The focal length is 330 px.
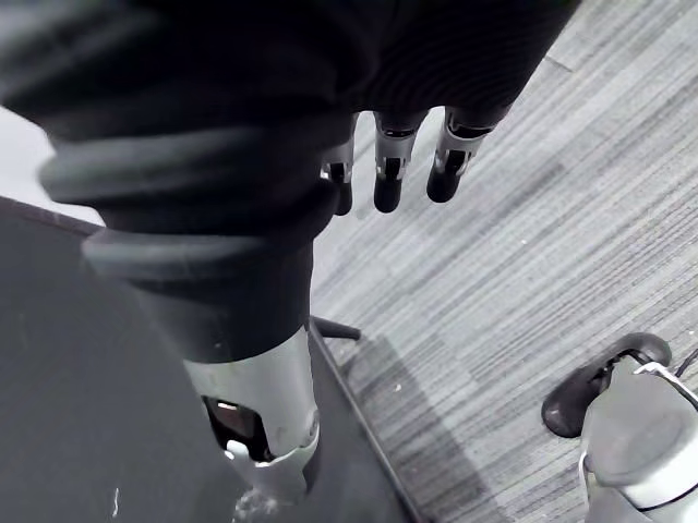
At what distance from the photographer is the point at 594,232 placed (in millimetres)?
535

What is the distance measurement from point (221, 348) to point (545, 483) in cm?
63.7

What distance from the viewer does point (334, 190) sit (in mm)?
64

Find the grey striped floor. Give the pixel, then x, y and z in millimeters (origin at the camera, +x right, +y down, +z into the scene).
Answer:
(524,283), at (320, 17, 573)

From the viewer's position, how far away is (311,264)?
0.068 m

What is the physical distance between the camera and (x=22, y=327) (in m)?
0.210

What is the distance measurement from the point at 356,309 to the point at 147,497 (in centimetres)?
57.3

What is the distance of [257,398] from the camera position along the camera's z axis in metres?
0.067

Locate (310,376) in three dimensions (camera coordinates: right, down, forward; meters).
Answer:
(-0.007, 0.025, 0.079)

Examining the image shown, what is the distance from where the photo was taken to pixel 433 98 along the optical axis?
2.86 inches

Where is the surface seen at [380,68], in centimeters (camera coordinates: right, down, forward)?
(0.7, -3.9, 6.2)

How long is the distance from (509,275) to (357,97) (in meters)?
0.606

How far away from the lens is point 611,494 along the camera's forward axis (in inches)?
8.53

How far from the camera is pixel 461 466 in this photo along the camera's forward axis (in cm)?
57.2

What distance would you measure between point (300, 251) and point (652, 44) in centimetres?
82.2

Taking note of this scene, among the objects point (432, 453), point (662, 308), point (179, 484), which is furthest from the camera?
point (432, 453)

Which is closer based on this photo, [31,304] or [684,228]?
[31,304]

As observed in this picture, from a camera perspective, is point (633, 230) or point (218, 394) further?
point (633, 230)
